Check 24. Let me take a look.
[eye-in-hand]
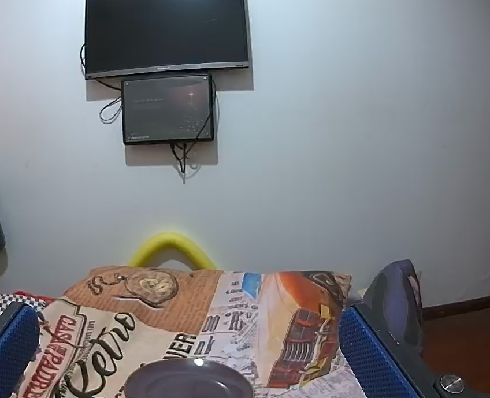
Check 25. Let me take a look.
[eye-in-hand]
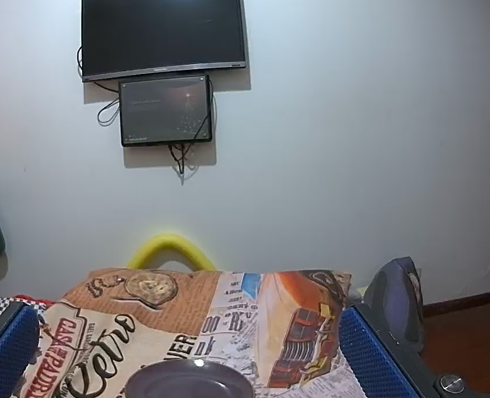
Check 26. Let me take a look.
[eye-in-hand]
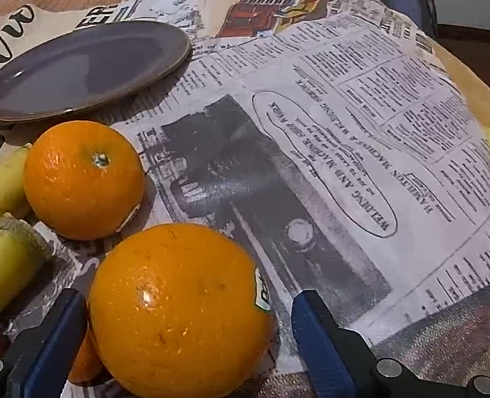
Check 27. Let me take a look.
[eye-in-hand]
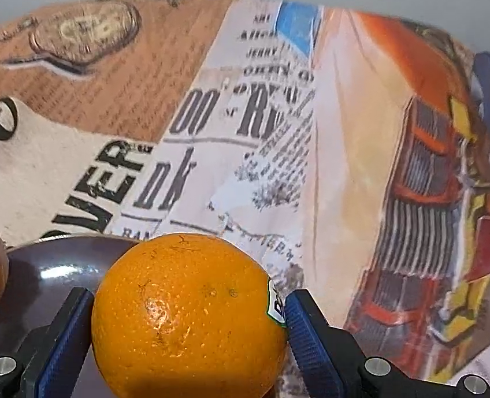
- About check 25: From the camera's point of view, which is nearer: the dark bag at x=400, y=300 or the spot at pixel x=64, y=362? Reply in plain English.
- Depth-wise, of the dark bag at x=400, y=300 and the spot at pixel x=64, y=362, the nearer is the spot at pixel x=64, y=362.
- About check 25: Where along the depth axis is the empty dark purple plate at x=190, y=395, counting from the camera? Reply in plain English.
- The scene depth at the empty dark purple plate at x=190, y=395 is 487 mm.
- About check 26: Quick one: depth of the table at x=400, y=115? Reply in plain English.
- The table at x=400, y=115 is at a depth of 222 mm.
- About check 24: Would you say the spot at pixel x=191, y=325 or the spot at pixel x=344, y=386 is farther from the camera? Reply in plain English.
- Measured from the camera, the farther of the spot at pixel x=191, y=325 and the spot at pixel x=344, y=386 is the spot at pixel x=191, y=325.
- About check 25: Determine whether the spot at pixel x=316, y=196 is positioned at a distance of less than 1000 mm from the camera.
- No.
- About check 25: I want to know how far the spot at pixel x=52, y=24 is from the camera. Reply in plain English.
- In camera coordinates, the spot at pixel x=52, y=24 has a depth of 1418 mm.
